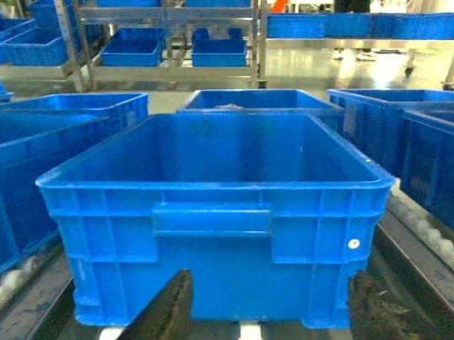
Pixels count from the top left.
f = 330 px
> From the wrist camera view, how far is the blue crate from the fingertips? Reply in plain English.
About 18.2 cm straight-line.
